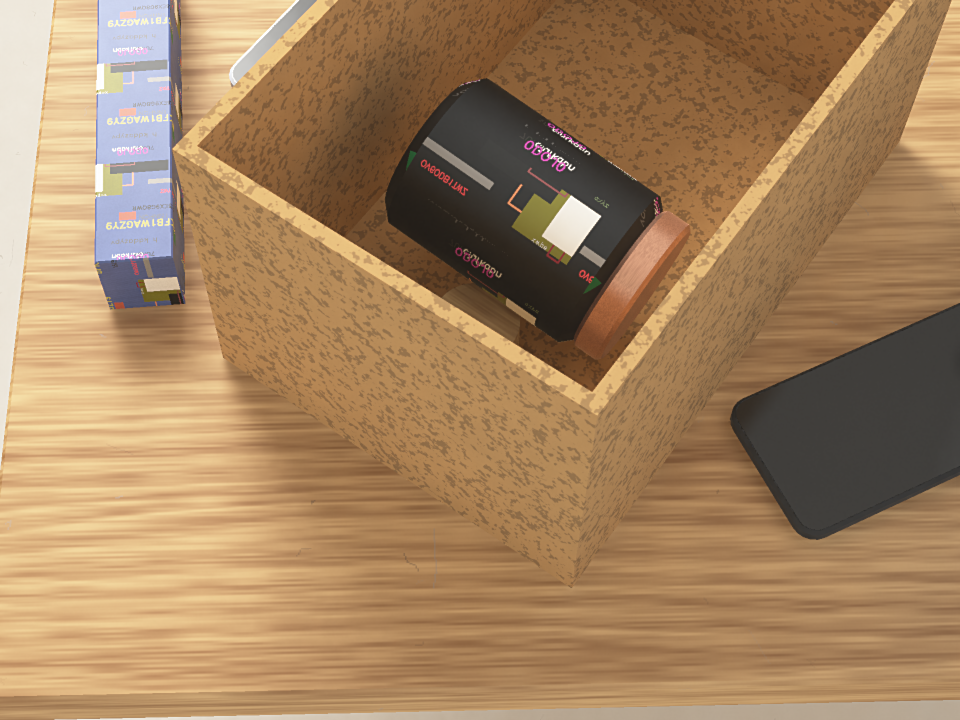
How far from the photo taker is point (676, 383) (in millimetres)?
739

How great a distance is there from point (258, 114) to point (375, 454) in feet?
0.57

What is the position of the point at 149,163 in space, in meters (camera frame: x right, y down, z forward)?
(-0.157, -0.094, 0.844)

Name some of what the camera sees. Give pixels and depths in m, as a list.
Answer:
- jar (533, 216): 0.760 m

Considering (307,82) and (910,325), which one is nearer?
(307,82)

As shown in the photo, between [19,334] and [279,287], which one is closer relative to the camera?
[279,287]

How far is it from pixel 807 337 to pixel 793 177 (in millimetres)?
154

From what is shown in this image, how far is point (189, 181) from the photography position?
70.8 centimetres

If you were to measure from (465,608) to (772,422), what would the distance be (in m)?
0.17

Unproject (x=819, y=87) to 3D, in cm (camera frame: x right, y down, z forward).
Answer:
(17.3, -13.9, 90.3)

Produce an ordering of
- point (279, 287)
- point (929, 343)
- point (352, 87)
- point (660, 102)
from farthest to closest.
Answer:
1. point (660, 102)
2. point (929, 343)
3. point (352, 87)
4. point (279, 287)

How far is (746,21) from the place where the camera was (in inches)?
35.42

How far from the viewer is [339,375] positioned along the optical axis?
2.516ft

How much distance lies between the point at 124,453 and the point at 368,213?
17.0 cm

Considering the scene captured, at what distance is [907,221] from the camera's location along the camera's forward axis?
0.88 meters

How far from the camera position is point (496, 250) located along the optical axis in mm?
768

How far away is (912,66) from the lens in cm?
81.7

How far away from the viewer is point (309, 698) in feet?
2.52
